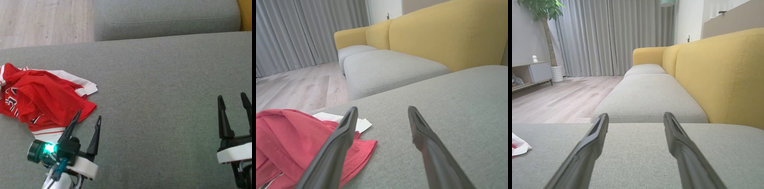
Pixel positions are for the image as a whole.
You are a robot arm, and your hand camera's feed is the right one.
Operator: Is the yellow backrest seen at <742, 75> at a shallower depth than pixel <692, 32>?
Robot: Yes
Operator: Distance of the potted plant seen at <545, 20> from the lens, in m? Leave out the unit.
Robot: 2.897
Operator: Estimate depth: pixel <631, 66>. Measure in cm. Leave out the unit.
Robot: 371.9
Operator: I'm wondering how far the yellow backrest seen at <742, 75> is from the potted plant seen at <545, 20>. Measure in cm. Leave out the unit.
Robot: 366.6
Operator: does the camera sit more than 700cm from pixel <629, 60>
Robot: No
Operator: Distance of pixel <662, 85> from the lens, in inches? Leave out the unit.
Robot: 38.3
